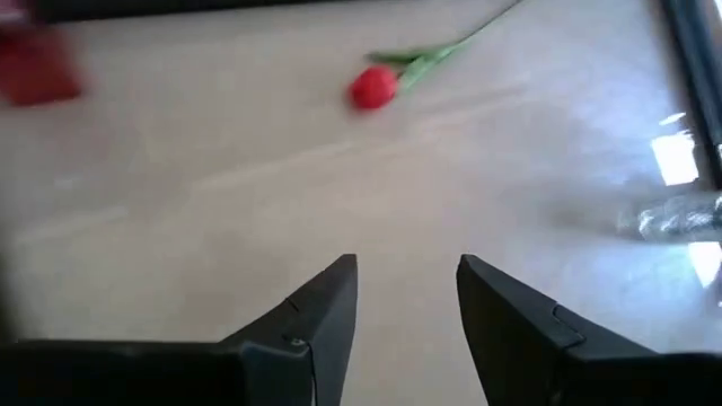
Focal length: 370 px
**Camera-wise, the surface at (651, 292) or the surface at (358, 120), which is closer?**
The surface at (358, 120)

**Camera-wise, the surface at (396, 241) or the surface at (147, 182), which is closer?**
The surface at (147, 182)

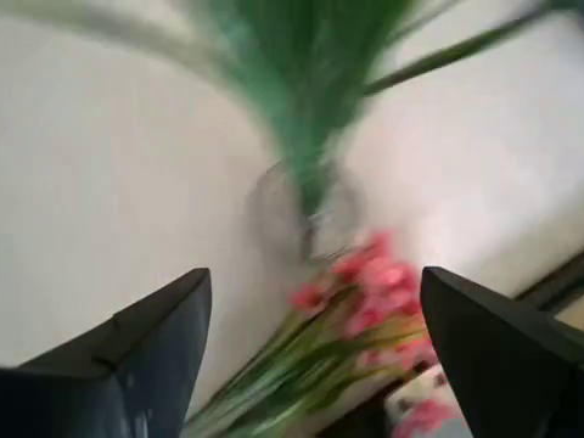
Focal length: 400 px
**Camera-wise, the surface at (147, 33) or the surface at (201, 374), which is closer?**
The surface at (201, 374)

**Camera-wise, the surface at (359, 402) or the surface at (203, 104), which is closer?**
The surface at (359, 402)

